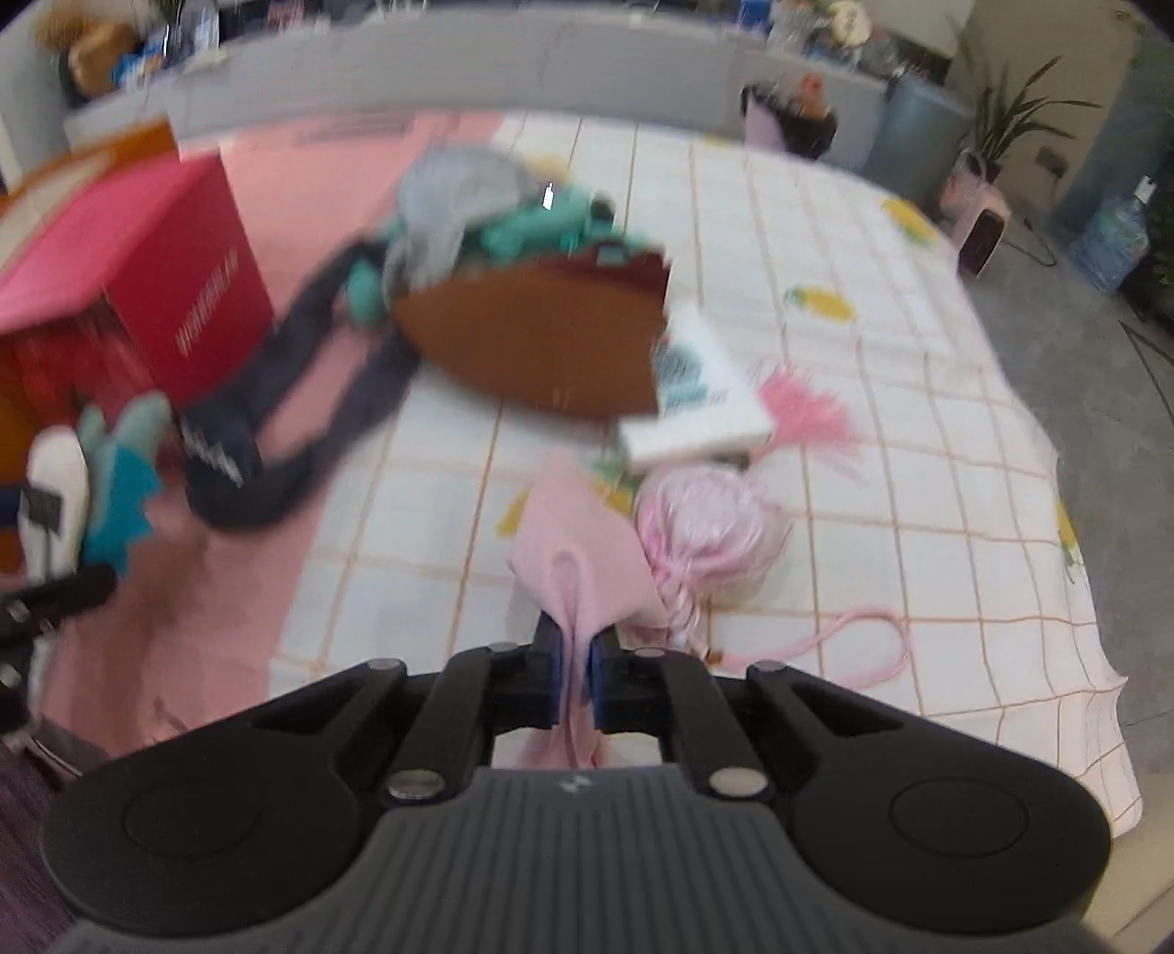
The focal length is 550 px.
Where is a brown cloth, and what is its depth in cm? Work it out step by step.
Pixel: (564, 336)
Endpoints: (396, 320), (660, 337)
Size in pixels = sqrt((660 - 396)**2 + (337 - 320)**2) = 265 px
Real size ~ 12.7 cm
Depth = focal length * real size / size in pixels = 550 * 12.7 / 265 = 26.4 cm
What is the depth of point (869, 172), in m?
1.258
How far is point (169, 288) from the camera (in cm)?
17.7
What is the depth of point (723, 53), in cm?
111.3
